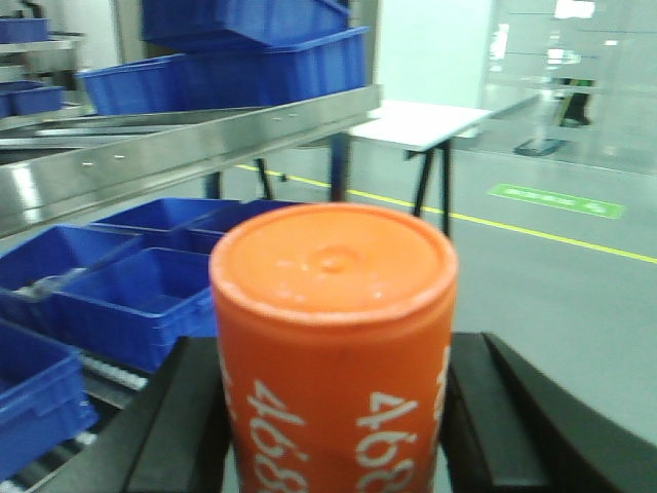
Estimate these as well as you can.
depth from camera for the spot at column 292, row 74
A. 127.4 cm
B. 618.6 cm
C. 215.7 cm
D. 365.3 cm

A

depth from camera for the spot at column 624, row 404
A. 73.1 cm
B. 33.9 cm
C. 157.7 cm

C

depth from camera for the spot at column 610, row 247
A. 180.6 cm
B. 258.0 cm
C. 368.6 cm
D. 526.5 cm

B

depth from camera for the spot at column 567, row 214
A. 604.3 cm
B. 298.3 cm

B

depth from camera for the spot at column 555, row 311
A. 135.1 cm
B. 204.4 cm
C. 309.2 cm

B

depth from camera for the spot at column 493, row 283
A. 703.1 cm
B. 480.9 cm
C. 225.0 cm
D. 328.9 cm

C

